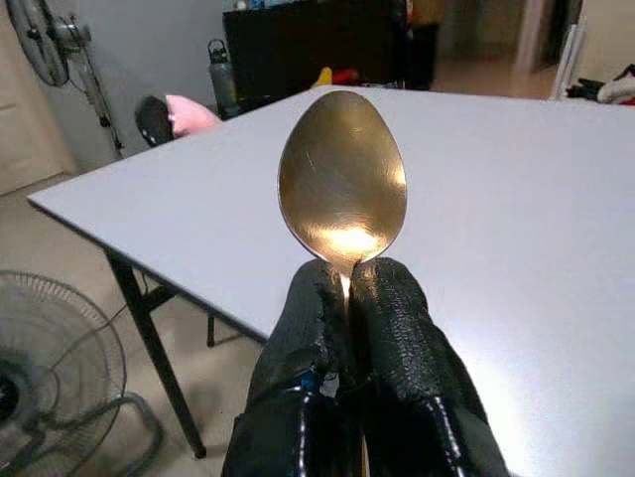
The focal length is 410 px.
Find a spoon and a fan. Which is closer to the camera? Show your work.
Spoon: at (342, 179), depth: about 12.3 cm
Fan: at (55, 363), depth: about 76.3 cm
Compare the depths: 12.3 < 76.3
Closer: spoon
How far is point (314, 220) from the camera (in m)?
0.120
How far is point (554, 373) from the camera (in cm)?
23.3
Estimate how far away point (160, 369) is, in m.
0.700
